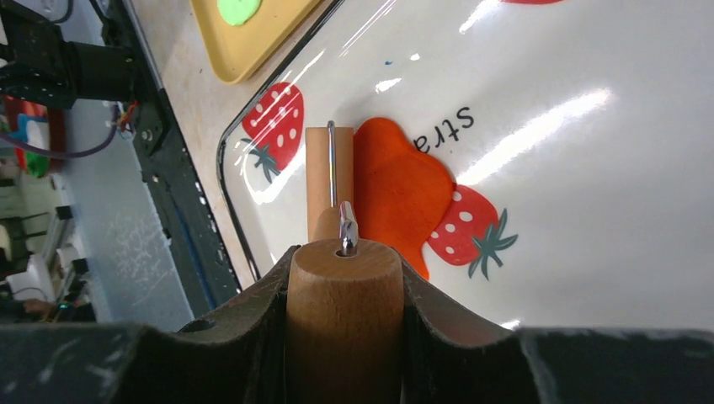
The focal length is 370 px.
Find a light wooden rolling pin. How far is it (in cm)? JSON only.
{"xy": [345, 286], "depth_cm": 8.5}
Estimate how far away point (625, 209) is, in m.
0.16
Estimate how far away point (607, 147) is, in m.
0.16
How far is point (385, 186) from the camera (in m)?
0.23
